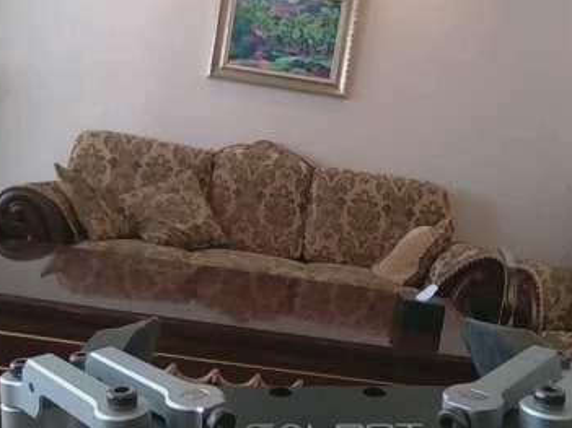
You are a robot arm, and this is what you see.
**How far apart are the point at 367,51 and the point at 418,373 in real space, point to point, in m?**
I get 2.35 metres.

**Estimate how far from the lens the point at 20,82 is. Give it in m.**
About 3.48 metres from the camera.

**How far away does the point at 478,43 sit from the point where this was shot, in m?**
Depth: 3.58 metres.

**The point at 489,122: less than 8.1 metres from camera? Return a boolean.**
True

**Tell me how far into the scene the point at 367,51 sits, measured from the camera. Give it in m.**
About 3.56 metres.

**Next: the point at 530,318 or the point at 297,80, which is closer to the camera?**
The point at 530,318 is closer to the camera.

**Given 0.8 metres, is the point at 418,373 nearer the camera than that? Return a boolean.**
False

